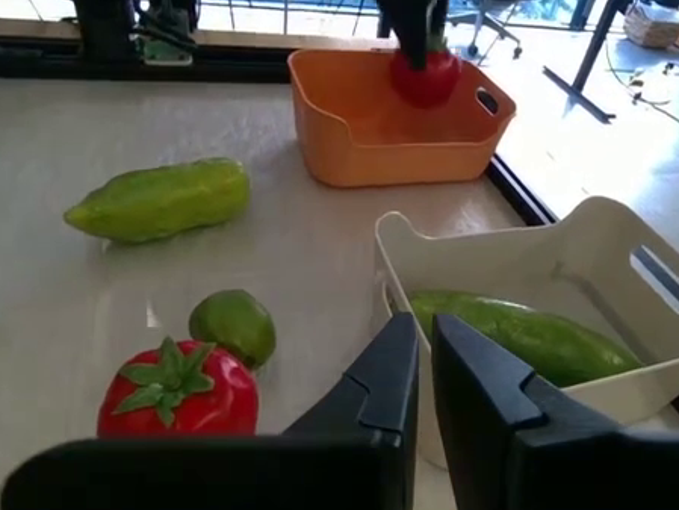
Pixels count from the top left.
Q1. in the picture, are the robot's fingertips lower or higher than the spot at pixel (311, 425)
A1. The robot's fingertips are higher in the picture.

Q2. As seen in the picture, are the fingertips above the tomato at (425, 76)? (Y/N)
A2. N.

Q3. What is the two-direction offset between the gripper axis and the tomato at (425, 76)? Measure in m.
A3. It's 0.027 m right and 0.047 m up in the gripper's frame.

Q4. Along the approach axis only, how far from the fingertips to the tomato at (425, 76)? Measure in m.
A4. Something like 0.412 m.

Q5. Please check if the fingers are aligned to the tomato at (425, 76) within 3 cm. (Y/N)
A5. N

